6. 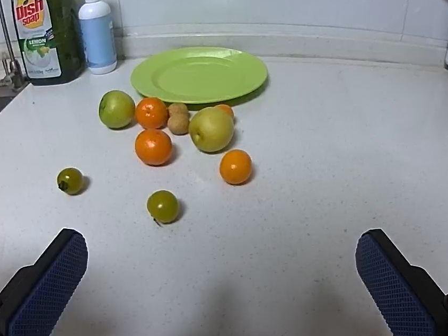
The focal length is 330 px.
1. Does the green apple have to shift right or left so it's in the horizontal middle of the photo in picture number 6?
right
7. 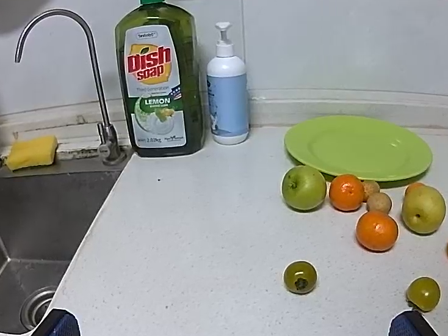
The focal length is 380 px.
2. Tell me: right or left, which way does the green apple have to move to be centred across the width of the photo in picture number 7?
left
